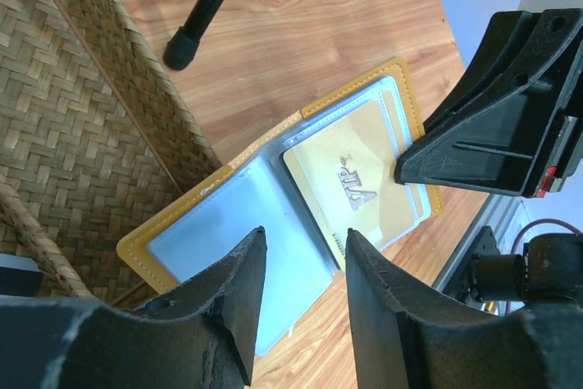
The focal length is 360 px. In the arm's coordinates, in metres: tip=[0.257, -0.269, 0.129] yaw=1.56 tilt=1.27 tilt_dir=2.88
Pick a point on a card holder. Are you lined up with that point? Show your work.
Card holder: pixel (266, 192)
Going straight down, the gripper lands at: (192, 259)
Error right in the image ~ -0.009 m (measured in the arm's xy plane; from this camera angle, the point appears right of the landing spot)
Error up in the image ~ 0.022 m
Image right, in the arm's axes = (cos(yaw), sin(yaw)) = (cos(1.56), sin(1.56)) = (0.011, 1.000)
Image up, in the arm's axes = (-sin(yaw), cos(yaw)) = (-1.000, 0.011)
Move = error right * image right + error up * image up = -0.009 * (0.011, 1.000) + 0.022 * (-1.000, 0.011) = (-0.022, -0.009) m
New position = tip + move = (0.257, -0.269) + (-0.022, -0.009) = (0.235, -0.278) m
Distance to move = sqrt((-0.022)**2 + (-0.009)**2) = 0.024 m
Lined up (within 0.02 m)? 0.024 >= 0.02, so no
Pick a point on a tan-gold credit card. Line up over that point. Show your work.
Tan-gold credit card: pixel (340, 163)
Going straight down, the gripper lands at: (192, 259)
Error right in the image ~ 0.022 m
Error up in the image ~ 0.039 m
Image right, in the arm's axes = (cos(yaw), sin(yaw)) = (cos(1.56), sin(1.56)) = (0.011, 1.000)
Image up, in the arm's axes = (-sin(yaw), cos(yaw)) = (-1.000, 0.011)
Move = error right * image right + error up * image up = 0.022 * (0.011, 1.000) + 0.039 * (-1.000, 0.011) = (-0.039, 0.022) m
New position = tip + move = (0.257, -0.269) + (-0.039, 0.022) = (0.218, -0.247) m
Distance to move = sqrt((-0.039)**2 + 0.022**2) = 0.045 m
Lined up before moving (within 0.02 m)? 0.045 >= 0.02, so no
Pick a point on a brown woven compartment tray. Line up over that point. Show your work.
Brown woven compartment tray: pixel (72, 112)
Going straight down, the gripper lands at: (192, 259)
Error right in the image ~ -0.083 m
Error up in the image ~ 0.077 m
Image right, in the arm's axes = (cos(yaw), sin(yaw)) = (cos(1.56), sin(1.56)) = (0.011, 1.000)
Image up, in the arm's axes = (-sin(yaw), cos(yaw)) = (-1.000, 0.011)
Move = error right * image right + error up * image up = -0.083 * (0.011, 1.000) + 0.077 * (-1.000, 0.011) = (-0.078, -0.082) m
New position = tip + move = (0.257, -0.269) + (-0.078, -0.082) = (0.179, -0.351) m
Distance to move = sqrt((-0.078)**2 + (-0.082)**2) = 0.113 m
Lined up before moving (within 0.02 m)? 0.113 >= 0.02, so no
